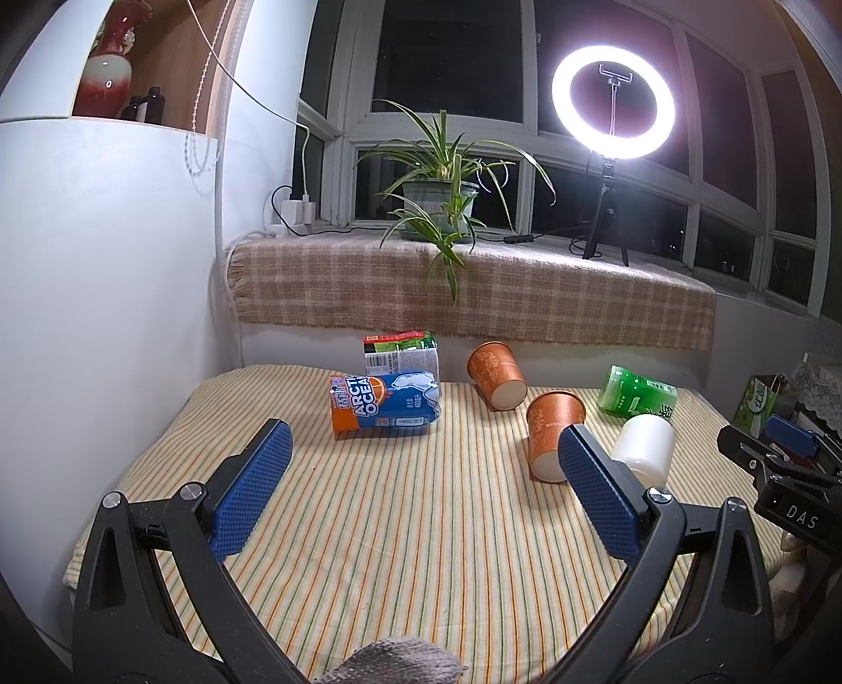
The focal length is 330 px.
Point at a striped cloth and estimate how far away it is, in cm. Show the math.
Position in the image: (519, 293)
Edges: (469, 337), (473, 249)
Apparent span = sqrt((473 - 469)^2 + (337 - 249)^2) = 88 px
Actual span: about 13.5 cm
Distance = focal length * actual span / apparent span = 330 * 13.5 / 88 = 50.6 cm
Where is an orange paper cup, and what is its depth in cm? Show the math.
Position in the image: (492, 366)
Edges: (479, 346), (519, 405)
Apparent span = sqrt((519 - 479)^2 + (405 - 346)^2) = 71 px
Actual span: about 10.0 cm
Distance = focal length * actual span / apparent span = 330 * 10.0 / 71 = 46.5 cm
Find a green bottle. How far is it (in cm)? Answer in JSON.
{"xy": [627, 395], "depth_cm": 38.1}
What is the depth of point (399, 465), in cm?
31.7
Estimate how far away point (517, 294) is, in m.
0.473
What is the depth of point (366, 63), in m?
0.906
